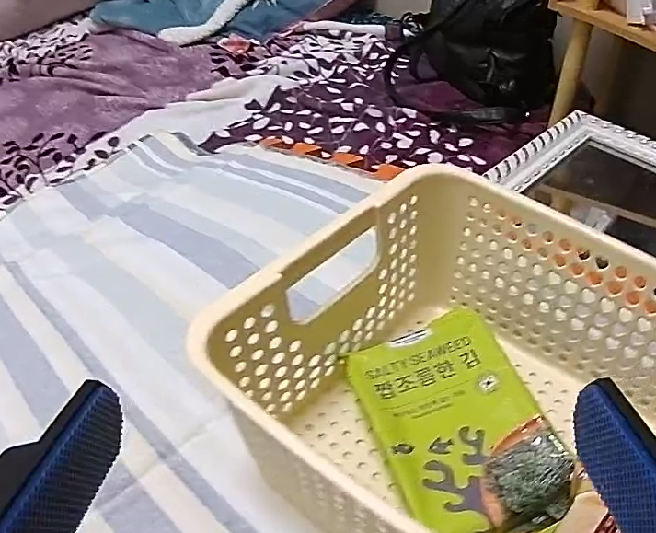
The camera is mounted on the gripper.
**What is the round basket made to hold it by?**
It's rectangular, with a cut-out handle.

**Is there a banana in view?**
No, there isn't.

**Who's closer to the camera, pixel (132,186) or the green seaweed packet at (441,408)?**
The green seaweed packet at (441,408).

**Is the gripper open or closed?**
It's open.

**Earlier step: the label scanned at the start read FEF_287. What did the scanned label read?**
FEF_287

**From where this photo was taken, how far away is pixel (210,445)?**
Around 30.7 cm.

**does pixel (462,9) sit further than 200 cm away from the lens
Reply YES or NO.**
NO.

